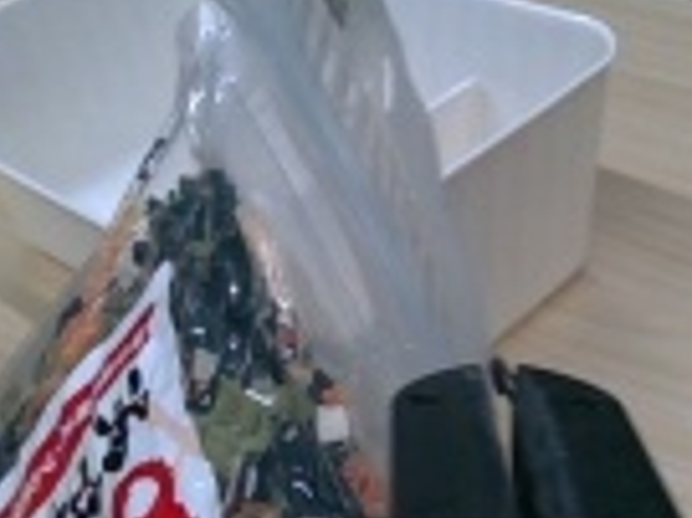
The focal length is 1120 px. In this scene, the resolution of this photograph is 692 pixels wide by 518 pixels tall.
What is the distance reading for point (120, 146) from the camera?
0.512 m

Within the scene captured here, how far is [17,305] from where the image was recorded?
0.452 meters

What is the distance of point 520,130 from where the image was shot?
333 millimetres

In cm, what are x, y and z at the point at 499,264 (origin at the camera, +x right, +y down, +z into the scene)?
(5.0, 0.2, 36.0)

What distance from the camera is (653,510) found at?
0.258 ft

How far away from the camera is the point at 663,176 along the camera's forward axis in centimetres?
45.8

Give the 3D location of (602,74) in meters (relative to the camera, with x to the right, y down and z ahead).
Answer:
(0.081, -0.057, 0.355)

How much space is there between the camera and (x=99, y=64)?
49.4cm

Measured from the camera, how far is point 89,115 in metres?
0.497

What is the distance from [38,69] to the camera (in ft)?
1.559

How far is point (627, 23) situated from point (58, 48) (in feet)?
0.913

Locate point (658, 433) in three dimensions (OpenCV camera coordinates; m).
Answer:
(0.099, 0.055, 0.346)

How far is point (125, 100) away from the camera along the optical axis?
20.00 inches
